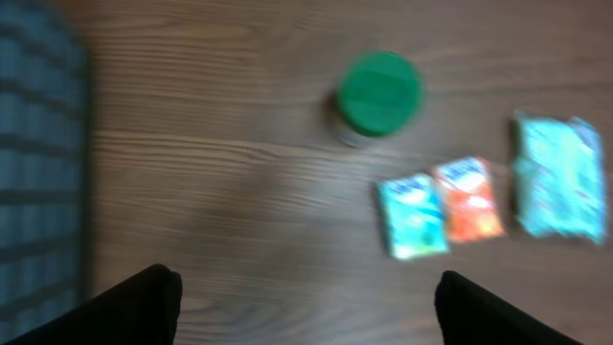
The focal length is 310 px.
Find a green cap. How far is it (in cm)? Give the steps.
Pixel: (381, 91)
Opposite edges: (361, 134), (400, 56)
Apparent span = √((400 − 361)² + (134 − 56)²) = 87 px
True span ≈ 6.8 cm
Distance = focal length × true span / apparent span = 310 × 6.8 / 87 = 24.2 cm
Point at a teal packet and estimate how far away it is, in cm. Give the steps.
Pixel: (409, 200)
Opposite edges: (405, 178), (420, 255)
Apparent span = √((420 − 405)² + (255 − 178)²) = 78 px
True span ≈ 7.4 cm
Distance = focal length × true span / apparent span = 310 × 7.4 / 78 = 29.4 cm
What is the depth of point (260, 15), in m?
0.329
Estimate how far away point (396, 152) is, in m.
0.322
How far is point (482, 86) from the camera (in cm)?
32.9
